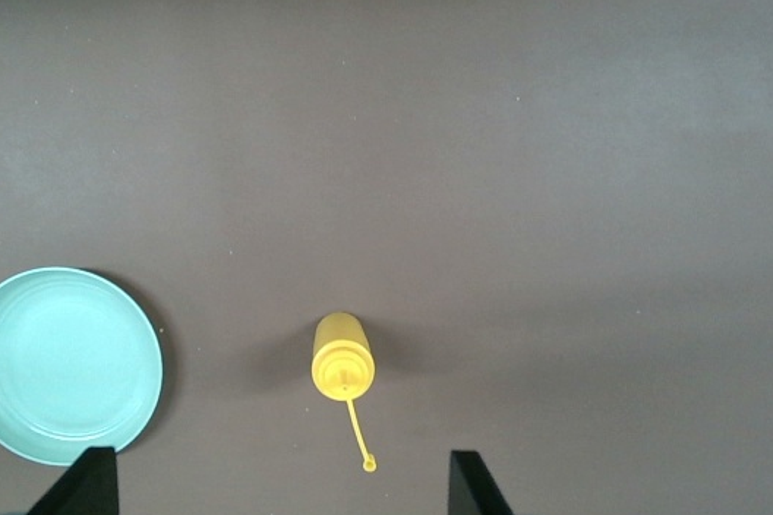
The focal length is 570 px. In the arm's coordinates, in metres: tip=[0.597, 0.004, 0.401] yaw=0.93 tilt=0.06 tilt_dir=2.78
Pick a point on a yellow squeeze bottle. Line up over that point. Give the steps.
Yellow squeeze bottle: pixel (343, 363)
Going straight down, the gripper lands at: (318, 294)
Offset right in the image ≈ 0.022 m
Offset up in the image ≈ -0.034 m
Image right, in the arm's axes = (cos(yaw), sin(yaw)) = (cos(0.93), sin(0.93)) = (0.598, 0.802)
Image up, in the arm's axes = (-sin(yaw), cos(yaw)) = (-0.802, 0.598)
Move = offset right × image right + offset up × image up = 0.022 × (0.598, 0.802) + (-0.034) × (-0.802, 0.598) = (0.040, -0.003) m
New position = tip + move = (0.597, 0.004) + (0.040, -0.003) = (0.637, 0.001) m
Distance to move = √(0.040² + (-0.003)²) = 0.040 m
Lined up before moving (within 0.02 m)? 0.040 ≥ 0.02, so no
